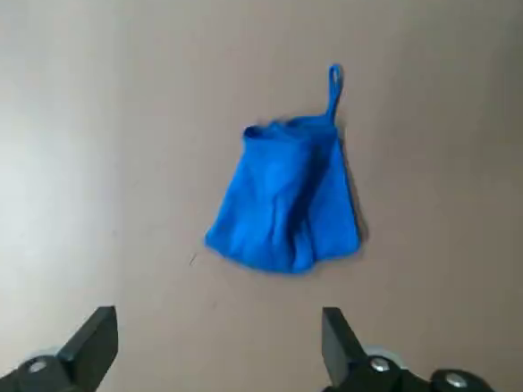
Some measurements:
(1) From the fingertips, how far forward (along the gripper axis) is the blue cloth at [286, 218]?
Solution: 18.0 centimetres
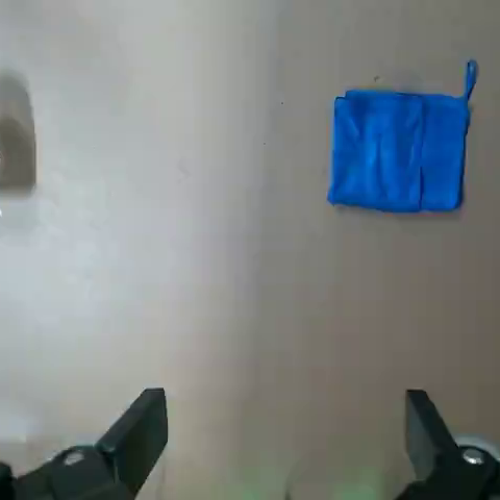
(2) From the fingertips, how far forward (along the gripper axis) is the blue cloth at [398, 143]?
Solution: 37.7 centimetres
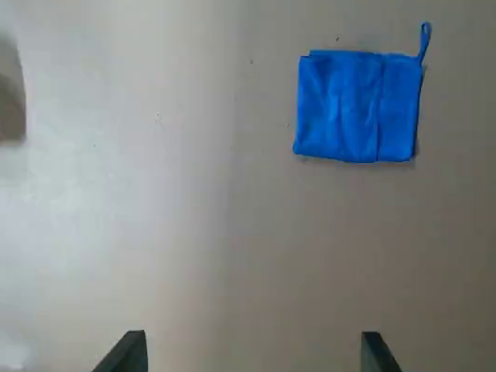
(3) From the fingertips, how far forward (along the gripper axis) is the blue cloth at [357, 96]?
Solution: 36.6 centimetres
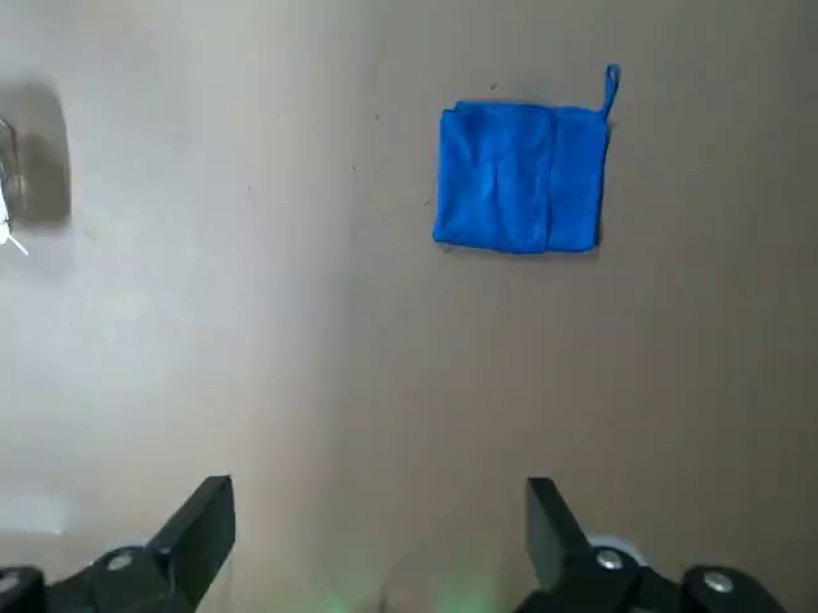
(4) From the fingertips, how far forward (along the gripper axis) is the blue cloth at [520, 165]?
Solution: 37.0 centimetres
